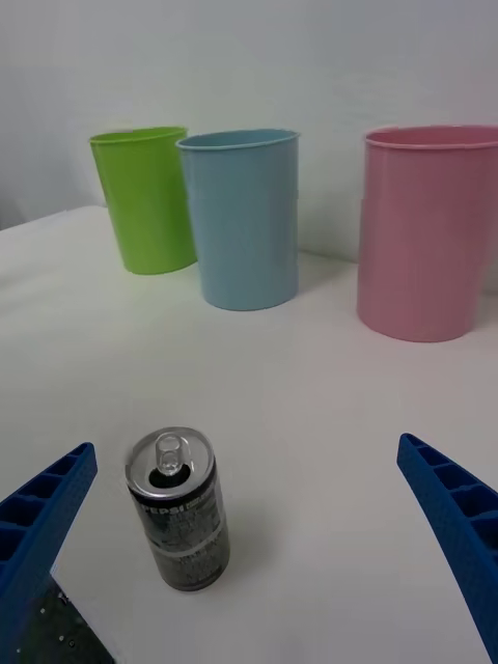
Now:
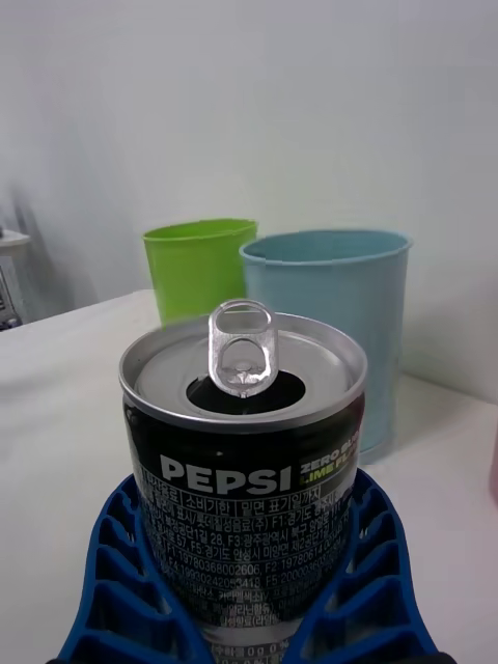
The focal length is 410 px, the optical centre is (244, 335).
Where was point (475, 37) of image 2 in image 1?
out of view
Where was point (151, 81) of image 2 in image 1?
out of view
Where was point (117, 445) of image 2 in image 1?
[87, 311]
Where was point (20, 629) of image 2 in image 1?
[44, 404]
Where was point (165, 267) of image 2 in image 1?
[112, 165]
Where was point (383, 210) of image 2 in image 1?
[287, 117]
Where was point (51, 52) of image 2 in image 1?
out of view
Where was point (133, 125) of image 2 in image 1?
[56, 34]
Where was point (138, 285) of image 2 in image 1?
[74, 204]
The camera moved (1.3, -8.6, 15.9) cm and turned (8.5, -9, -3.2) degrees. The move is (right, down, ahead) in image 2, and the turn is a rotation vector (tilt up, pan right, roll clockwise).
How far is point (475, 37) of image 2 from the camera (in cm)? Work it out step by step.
Match in image 1: out of view, so can't triangulate
Depth by eye ≈ 39.2 cm
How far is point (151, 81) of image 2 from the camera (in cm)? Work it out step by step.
Match in image 1: out of view, so can't triangulate
Depth by eye ≈ 81.6 cm
